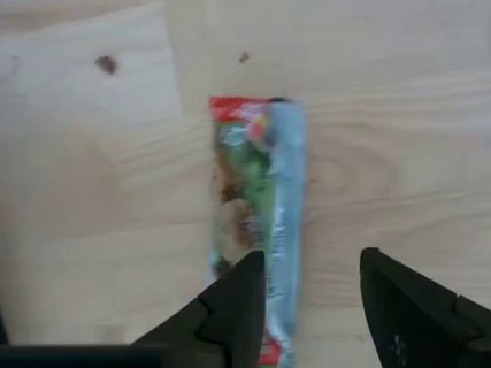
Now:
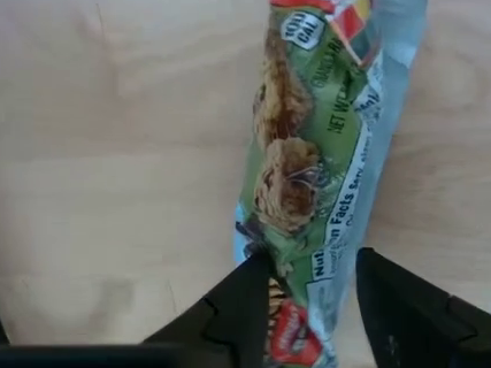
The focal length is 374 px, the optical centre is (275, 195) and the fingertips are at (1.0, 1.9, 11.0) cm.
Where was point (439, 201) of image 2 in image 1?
[336, 250]
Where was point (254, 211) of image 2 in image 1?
[220, 254]
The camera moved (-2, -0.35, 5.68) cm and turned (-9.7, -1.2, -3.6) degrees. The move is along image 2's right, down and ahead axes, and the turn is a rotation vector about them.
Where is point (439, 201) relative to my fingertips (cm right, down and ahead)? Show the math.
In image 1: (336, 250)
Lens distortion: small
With the camera's turn undone = (336, 250) rotated by (9.7, 1.2, 3.6) degrees = (342, 190)
Disparity in x = 342 - 439 = -97 px
Pixels from centre = 342 - 275 = 67 px
Depth = (focal length * move right - pixels from centre * move ahead) / disparity = (374 * (-2) - 67 * 5.68) / (-97) = (-748 - 380.56) / (-97) = -1128.56 / (-97) = 11.6 cm
Right of the camera = (x - centre x) * depth / focal length = (439 - 275) * 11.6 / 374 = 5.1 cm
Down from the camera = (y - centre y) * depth / focal length = (201 - 195) * 11.6 / 374 = 0.2 cm
Offset = (right, down, depth) - fingertips = (5.1, 0.2, 11.6) - (1.0, 1.9, 11.0) = (4.1, -1.7, 0.6) cm
Between the fingers? maybe
